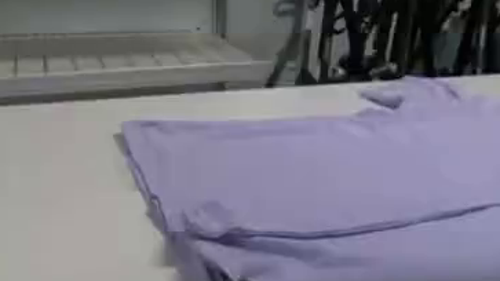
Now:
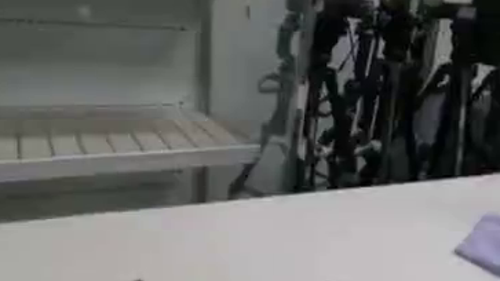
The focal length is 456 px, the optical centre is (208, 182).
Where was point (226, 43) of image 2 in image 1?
out of view
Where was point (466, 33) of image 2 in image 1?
out of view
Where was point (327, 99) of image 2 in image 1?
[341, 17]
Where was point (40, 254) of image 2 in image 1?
[68, 121]
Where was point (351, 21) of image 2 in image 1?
out of view
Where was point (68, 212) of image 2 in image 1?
hidden
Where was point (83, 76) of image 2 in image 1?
[103, 2]
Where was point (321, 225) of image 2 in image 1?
[319, 105]
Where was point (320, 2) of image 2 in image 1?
out of view
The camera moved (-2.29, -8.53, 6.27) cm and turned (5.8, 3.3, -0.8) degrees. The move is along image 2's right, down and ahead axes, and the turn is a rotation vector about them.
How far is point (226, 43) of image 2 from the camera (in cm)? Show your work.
Same point in image 1: out of view, so can't triangulate
Depth by eye ≈ 119.1 cm
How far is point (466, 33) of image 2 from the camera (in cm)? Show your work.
Same point in image 1: out of view, so can't triangulate
Depth by eye ≈ 132.6 cm
